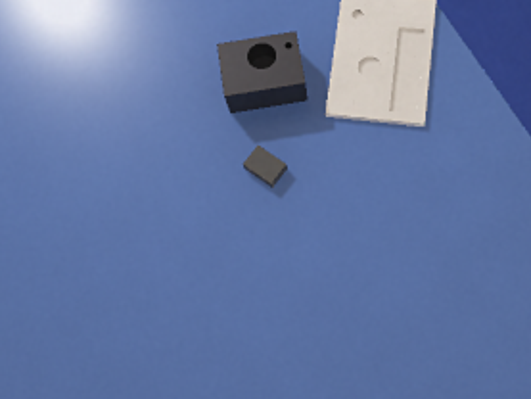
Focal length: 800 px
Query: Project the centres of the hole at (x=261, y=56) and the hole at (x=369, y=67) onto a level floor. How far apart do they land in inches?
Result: 5
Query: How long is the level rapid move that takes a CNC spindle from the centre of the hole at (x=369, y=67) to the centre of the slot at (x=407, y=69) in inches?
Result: 2
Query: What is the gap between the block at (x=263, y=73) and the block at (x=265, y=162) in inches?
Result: 2
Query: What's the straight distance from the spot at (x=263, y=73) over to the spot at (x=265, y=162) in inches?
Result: 4
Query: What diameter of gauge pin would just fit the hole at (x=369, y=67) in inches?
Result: 1
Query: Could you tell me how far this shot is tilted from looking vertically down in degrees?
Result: 18
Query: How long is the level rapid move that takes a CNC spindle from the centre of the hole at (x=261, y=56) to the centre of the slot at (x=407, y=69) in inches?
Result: 7
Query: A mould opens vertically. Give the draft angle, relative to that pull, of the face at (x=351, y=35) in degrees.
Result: 90
